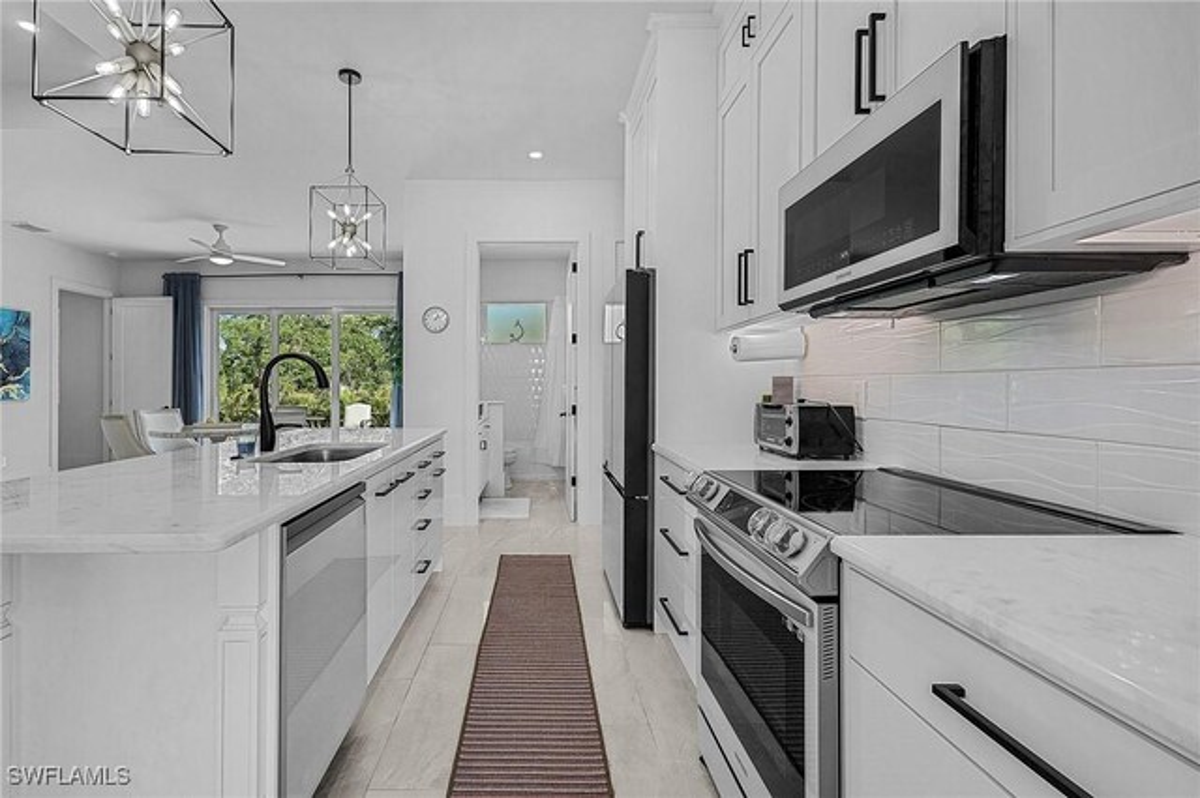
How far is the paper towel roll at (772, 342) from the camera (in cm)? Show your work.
Endpoints: (728, 350), (808, 342)
Physical span ≈ 32.1 cm
Apparent span = √((808 - 728)² + (350 - 342)²) = 80 px
Focal length ≈ 700 px
Depth = focal length × physical span / apparent span = 700 × 32.1 / 80 = 280.9 cm
